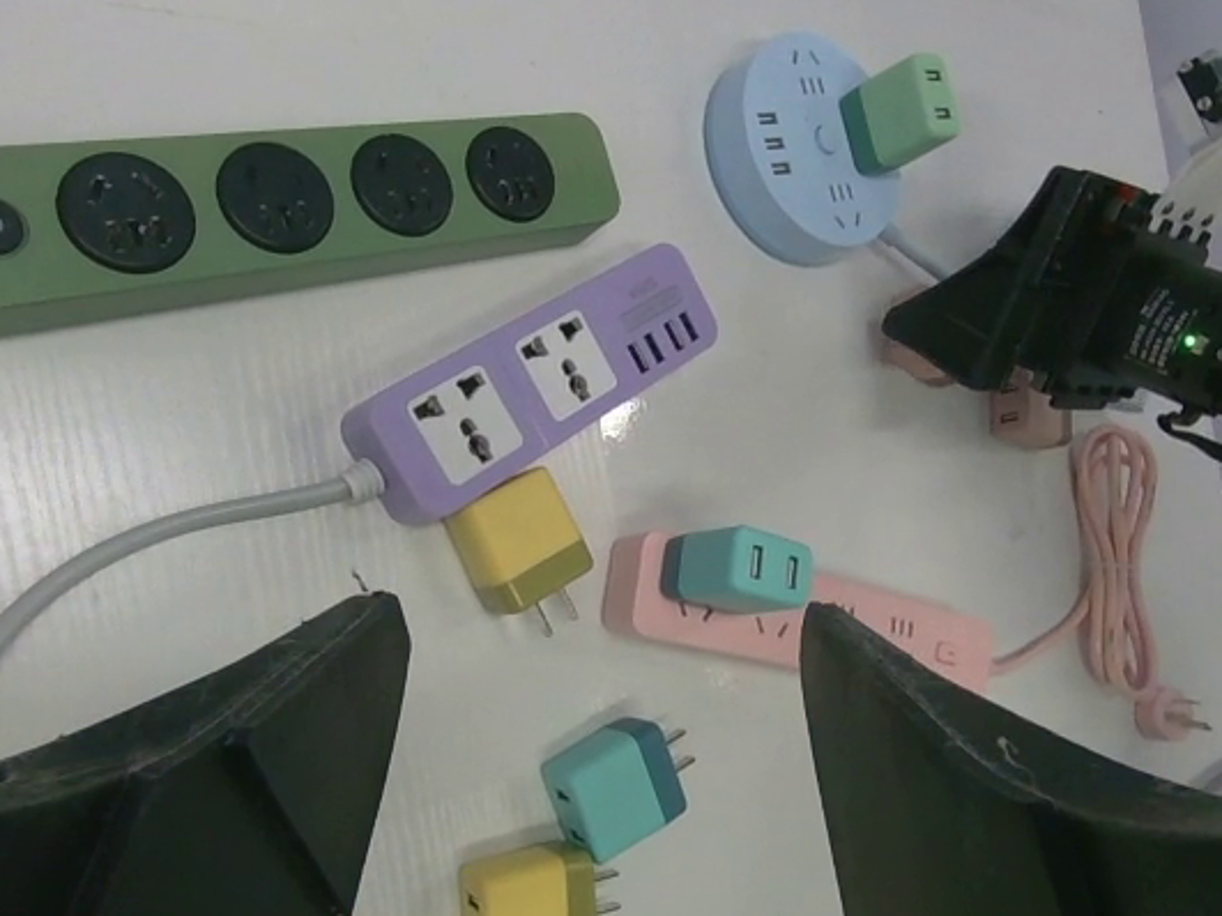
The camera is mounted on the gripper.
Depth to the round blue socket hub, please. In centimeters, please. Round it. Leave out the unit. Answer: 42
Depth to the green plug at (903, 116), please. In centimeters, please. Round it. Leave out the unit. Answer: 42
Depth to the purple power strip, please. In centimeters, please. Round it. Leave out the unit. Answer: 32
